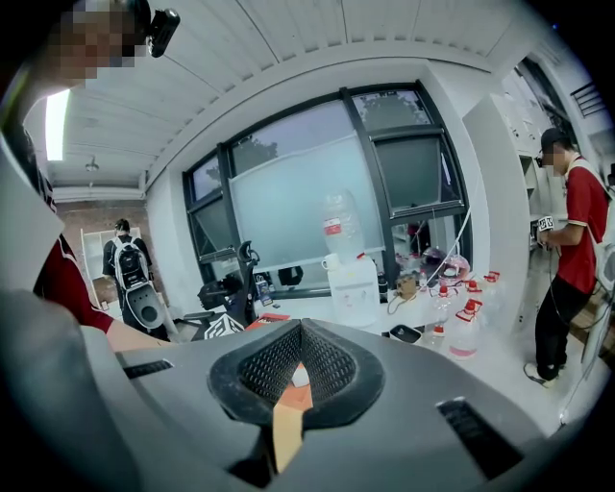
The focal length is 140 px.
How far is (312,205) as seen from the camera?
4.863 ft

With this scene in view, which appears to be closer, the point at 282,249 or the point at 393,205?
the point at 393,205

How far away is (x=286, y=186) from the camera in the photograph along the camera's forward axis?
59.49 inches

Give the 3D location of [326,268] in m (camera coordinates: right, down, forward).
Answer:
(0.132, 0.134, 0.925)

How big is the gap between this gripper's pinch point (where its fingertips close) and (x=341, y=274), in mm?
814

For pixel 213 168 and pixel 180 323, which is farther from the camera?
pixel 180 323

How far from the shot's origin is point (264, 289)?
1.637 m

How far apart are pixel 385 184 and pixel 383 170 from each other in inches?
6.89

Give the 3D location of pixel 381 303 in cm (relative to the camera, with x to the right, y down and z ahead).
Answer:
(66.6, 48.3, 114.2)

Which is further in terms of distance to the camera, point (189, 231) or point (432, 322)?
point (189, 231)

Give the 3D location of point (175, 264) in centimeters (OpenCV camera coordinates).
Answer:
(-202.2, 26.2, 181.0)

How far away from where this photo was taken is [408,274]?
1.462 m

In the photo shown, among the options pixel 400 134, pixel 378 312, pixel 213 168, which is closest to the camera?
pixel 378 312

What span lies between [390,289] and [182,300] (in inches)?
117.73

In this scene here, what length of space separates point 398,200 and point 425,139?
2.452ft

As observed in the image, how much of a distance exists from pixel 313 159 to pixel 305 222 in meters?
0.686

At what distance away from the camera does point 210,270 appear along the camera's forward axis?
2119 millimetres

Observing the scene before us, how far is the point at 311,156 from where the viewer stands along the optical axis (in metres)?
1.389

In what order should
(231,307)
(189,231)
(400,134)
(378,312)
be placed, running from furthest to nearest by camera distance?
(189,231), (231,307), (400,134), (378,312)

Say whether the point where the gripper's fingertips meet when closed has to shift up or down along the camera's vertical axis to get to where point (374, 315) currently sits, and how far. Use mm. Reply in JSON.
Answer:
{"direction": "down", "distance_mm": 402}

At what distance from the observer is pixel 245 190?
5.383 feet

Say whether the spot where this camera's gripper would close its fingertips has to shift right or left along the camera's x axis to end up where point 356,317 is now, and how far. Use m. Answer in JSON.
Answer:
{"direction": "right", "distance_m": 0.358}

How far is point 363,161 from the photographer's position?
1.276 meters

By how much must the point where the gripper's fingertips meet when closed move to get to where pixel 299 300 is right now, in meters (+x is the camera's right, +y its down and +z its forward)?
(-0.065, 0.546, 1.498)

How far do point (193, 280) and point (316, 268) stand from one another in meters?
1.854

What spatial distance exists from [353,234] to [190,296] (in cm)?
238.7

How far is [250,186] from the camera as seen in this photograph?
63.64 inches
